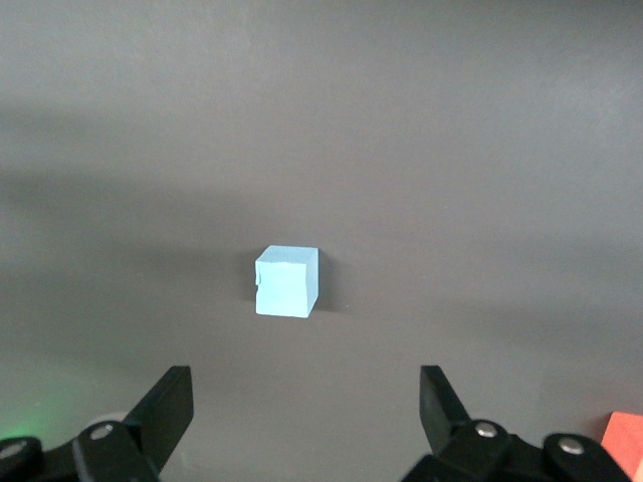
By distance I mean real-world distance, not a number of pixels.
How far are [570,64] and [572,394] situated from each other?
0.372 m

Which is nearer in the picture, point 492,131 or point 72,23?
point 492,131

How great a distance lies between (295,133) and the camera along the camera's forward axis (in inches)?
16.58

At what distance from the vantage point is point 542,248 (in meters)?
0.420

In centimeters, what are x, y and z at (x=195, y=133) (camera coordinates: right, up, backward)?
(-14.5, 12.3, -43.6)

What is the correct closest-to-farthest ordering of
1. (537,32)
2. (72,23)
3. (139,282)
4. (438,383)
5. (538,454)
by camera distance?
(538,454), (438,383), (537,32), (72,23), (139,282)

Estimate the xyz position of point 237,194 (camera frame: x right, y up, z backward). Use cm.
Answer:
(-10.0, 5.6, -45.1)

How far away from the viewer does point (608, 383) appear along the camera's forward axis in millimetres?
454

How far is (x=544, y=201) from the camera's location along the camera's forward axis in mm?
405

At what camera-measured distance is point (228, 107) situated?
0.423 metres

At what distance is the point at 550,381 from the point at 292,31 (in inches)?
19.38

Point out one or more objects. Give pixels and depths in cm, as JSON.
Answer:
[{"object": "orange block", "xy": [627, 443], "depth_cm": 43.9}, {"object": "blue block", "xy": [285, 281], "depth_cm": 41.2}]

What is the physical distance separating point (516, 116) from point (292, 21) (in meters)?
0.244

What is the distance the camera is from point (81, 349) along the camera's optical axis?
1.804ft

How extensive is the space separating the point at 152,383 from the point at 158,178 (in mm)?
293

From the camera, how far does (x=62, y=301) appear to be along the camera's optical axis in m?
0.530

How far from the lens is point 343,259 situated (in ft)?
1.497

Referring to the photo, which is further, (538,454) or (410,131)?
(410,131)
